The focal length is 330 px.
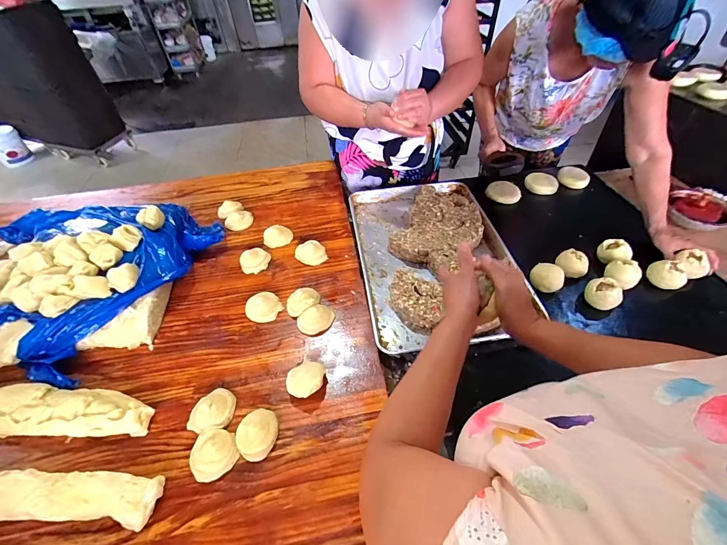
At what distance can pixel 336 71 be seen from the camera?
2.985 feet

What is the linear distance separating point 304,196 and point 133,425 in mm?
781

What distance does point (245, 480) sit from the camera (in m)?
0.57

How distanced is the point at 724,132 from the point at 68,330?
1924mm

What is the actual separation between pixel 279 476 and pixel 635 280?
94.7cm

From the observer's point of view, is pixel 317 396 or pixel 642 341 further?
pixel 317 396

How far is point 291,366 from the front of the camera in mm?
708

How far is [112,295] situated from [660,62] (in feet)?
4.38

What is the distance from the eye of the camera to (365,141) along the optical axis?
105.6 cm

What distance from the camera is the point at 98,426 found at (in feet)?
1.96

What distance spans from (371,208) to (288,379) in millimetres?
648

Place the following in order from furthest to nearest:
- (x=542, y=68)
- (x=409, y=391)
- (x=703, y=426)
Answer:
(x=542, y=68) > (x=409, y=391) > (x=703, y=426)

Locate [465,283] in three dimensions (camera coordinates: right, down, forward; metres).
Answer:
(0.149, 0.016, 0.474)

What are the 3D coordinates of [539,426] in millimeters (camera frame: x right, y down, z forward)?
(133, 116, 245)

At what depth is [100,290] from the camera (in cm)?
75.5

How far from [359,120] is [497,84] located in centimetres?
63.4

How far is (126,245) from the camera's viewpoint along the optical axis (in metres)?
0.84

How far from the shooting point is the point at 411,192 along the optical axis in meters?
1.12

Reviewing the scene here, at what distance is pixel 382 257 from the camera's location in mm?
966

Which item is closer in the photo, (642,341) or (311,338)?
(642,341)

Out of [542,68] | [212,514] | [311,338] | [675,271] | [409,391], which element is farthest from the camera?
[542,68]

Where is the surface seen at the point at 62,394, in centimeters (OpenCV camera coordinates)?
(-59.5, 24.1, 64.4)

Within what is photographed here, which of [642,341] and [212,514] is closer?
[642,341]
